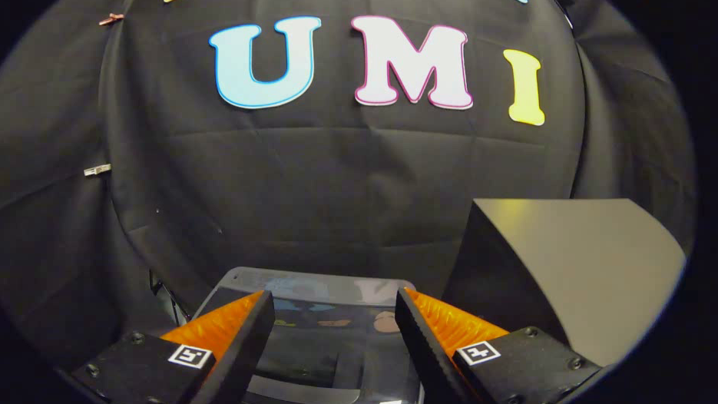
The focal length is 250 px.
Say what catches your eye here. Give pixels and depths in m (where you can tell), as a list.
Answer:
- grey box (575,263)
- lid (315,293)
- black cloth wall (299,178): 0.649 m
- washing machine (317,362)

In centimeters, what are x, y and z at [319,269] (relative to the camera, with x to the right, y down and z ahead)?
(-12.0, 24.2, 75.7)

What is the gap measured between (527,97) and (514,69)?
0.11m

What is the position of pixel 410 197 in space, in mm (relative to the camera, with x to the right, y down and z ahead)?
(143, -13, 689)

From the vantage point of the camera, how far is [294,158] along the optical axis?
0.63 metres

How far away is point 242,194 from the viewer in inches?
25.79

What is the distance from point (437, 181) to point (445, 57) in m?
0.40

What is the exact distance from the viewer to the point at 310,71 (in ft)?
1.79

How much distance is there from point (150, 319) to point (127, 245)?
1.687ft

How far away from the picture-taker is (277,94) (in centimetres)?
56.4

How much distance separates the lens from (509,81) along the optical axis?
23.22 inches

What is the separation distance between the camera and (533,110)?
0.63 meters

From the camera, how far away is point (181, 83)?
520 mm

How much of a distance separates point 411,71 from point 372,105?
155 mm

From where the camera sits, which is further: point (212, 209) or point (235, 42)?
point (212, 209)

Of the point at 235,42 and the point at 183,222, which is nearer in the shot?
the point at 235,42

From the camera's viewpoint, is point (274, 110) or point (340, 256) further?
point (340, 256)

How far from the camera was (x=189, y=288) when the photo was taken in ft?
2.62
